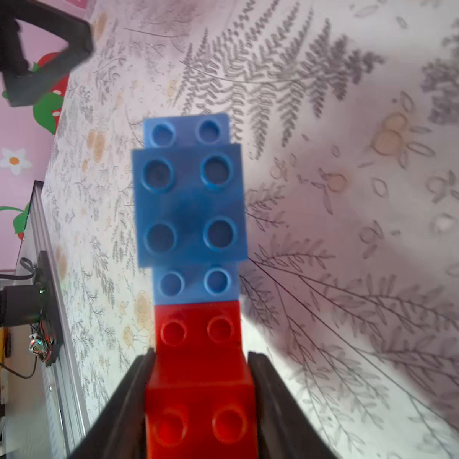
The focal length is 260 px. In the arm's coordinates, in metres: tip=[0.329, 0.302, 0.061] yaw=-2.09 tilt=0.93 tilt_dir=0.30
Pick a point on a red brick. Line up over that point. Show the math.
Red brick: at (201, 396)
Spot straight below the gripper: (285, 341)
Error right in the picture ≈ 0.014 m (measured in the arm's xy plane; from this camera angle, the point appears left of the landing spot)
Error up in the picture ≈ 0.003 m
Picture right, in the arm's axes = (cos(yaw), sin(yaw)) = (cos(-2.09), sin(-2.09)) = (-0.496, -0.868)
Picture up, in the arm's axes = (-sin(yaw), cos(yaw)) = (0.868, -0.496)
Move = error right × picture right + error up × picture up = 0.014 × (-0.496, -0.868) + 0.003 × (0.868, -0.496) = (-0.004, -0.014) m
Target = tip + move = (0.329, 0.302) + (-0.004, -0.014) = (0.325, 0.288) m
Length of the move = √((-0.004)² + (-0.014)²) = 0.015 m
Already lined up (within 0.02 m)? 0.015 < 0.02, so yes
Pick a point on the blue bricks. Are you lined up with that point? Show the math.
Blue bricks: at (191, 203)
Spot straight below the gripper: (285, 341)
Error right in the picture ≈ 0.008 m (measured in the arm's xy plane; from this camera angle, the point appears left of the landing spot)
Error up in the picture ≈ 0.055 m
Picture right, in the arm's axes = (cos(yaw), sin(yaw)) = (cos(-2.09), sin(-2.09)) = (-0.496, -0.868)
Picture up, in the arm's axes = (-sin(yaw), cos(yaw)) = (0.868, -0.496)
Move = error right × picture right + error up × picture up = 0.008 × (-0.496, -0.868) + 0.055 × (0.868, -0.496) = (0.044, -0.034) m
Target = tip + move = (0.329, 0.302) + (0.044, -0.034) = (0.373, 0.268) m
Length of the move = √(0.044² + (-0.034)²) = 0.056 m
Lined up (within 0.02 m)? 0.056 ≥ 0.02, so no
